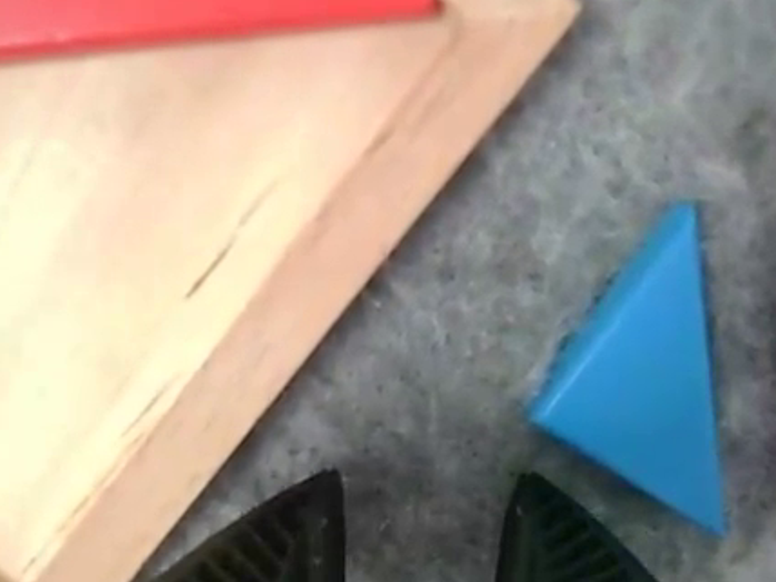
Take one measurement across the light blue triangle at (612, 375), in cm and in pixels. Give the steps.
True size ≈ 2.1 cm
Opposite edges: (548, 382), (709, 367)
Size in the image = √((709 − 548)² + (382 − 367)²) = 162 px
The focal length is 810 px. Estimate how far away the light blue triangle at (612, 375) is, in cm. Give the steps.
Distance from the camera = focal length × true size ÷ size in the image = 810 × 2.1 ÷ 162 = 10.5 cm
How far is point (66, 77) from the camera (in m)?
0.10
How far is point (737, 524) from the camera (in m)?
0.12
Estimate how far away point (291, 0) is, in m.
0.09
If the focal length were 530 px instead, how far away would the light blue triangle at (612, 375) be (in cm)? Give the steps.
Distance from the camera = focal length × true size ÷ size in the image = 530 × 2.1 ÷ 162 = 6.9 cm
